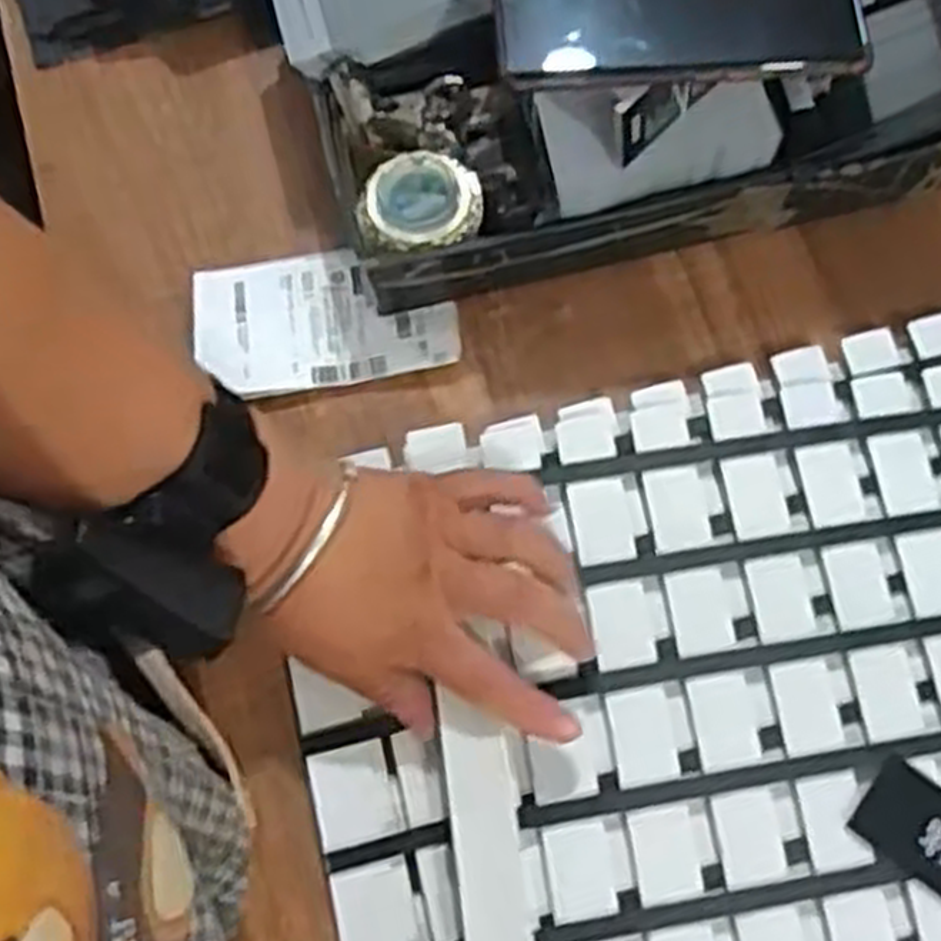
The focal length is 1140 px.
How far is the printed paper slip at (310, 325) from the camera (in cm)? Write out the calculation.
Edge pixels: (191, 345), (455, 306)
True span ≈ 14.0 cm
Apparent span = √((455 - 191)² + (345 - 306)²) = 267 px
Depth = focal length · true span / apparent span = 1140 · 14.0 / 267 = 59.8 cm
